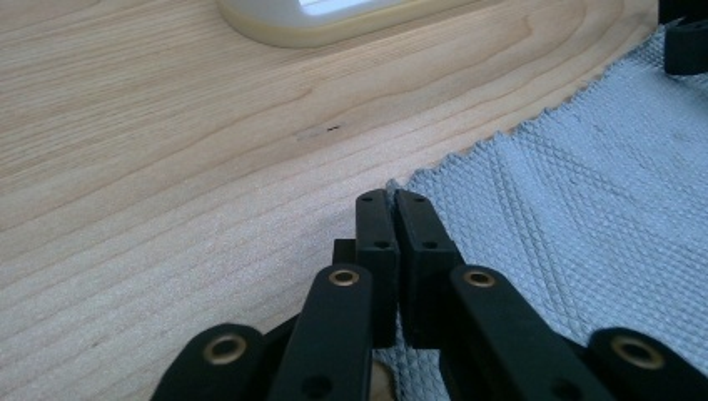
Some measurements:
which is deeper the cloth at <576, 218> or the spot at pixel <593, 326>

cloth at <576, 218>

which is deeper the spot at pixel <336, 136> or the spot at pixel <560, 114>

spot at pixel <560, 114>

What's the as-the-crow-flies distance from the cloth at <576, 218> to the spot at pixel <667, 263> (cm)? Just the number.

3.3

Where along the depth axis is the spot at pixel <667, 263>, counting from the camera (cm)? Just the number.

12.6

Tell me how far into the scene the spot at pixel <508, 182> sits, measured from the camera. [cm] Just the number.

13.4

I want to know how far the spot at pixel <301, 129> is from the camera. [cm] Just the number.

13.5

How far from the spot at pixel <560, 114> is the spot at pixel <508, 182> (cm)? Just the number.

5.2

